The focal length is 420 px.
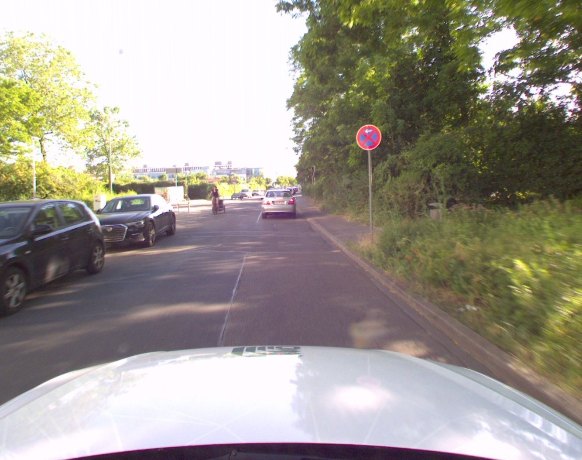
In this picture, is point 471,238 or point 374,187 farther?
point 374,187

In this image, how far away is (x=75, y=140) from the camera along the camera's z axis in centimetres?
3400

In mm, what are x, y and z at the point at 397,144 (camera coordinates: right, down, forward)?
(5129, -4173, 20801)

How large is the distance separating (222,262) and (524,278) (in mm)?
5519

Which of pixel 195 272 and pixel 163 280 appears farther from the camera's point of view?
pixel 195 272

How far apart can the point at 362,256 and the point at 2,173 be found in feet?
99.4

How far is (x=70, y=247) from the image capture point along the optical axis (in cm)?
688

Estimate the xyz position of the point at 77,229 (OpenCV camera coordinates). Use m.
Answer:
(-3.71, 0.00, 7.13)

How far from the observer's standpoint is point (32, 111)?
3236 centimetres

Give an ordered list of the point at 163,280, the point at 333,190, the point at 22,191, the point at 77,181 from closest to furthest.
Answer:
the point at 163,280 < the point at 333,190 < the point at 22,191 < the point at 77,181

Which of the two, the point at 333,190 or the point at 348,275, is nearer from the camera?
the point at 348,275

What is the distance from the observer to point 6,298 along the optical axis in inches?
205

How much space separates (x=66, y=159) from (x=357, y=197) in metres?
28.9

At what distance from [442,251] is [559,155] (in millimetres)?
12028

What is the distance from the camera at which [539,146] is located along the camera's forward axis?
1553 cm

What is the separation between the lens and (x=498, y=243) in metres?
5.62

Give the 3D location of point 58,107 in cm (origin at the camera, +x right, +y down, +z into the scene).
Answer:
(-1871, -970, 3188)

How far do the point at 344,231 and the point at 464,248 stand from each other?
8.29 m

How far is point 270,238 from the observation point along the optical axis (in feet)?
42.1

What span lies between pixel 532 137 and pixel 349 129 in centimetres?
739

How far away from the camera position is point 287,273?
7.60 m

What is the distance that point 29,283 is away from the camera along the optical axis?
5.78 meters

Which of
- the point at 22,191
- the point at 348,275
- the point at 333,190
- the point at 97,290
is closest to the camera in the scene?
the point at 97,290
